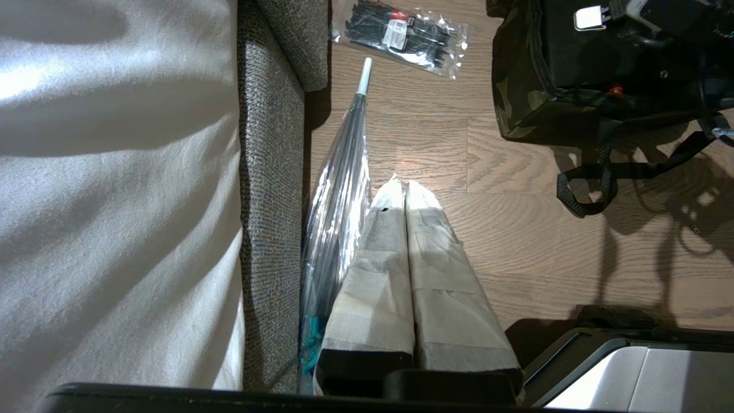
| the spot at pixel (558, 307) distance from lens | 638 mm |
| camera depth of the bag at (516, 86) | 572 mm |
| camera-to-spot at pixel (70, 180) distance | 142 mm |
